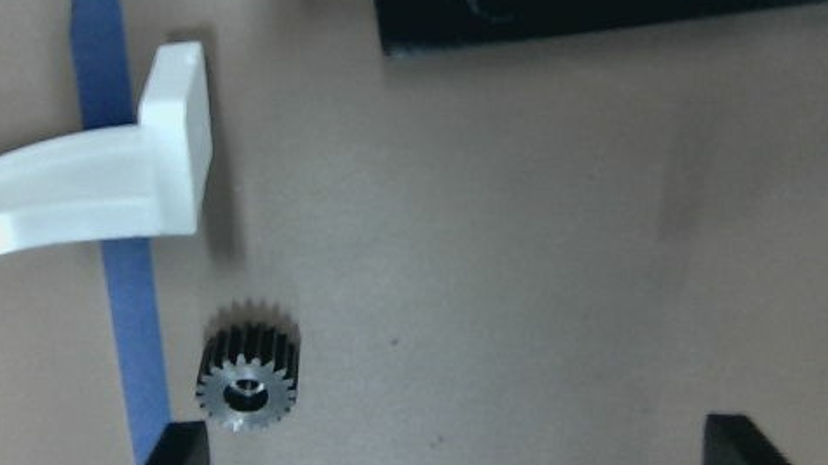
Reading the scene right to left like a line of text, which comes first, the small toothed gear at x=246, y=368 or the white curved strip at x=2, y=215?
The small toothed gear
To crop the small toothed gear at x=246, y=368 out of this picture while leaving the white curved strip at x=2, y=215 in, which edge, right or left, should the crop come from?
Right
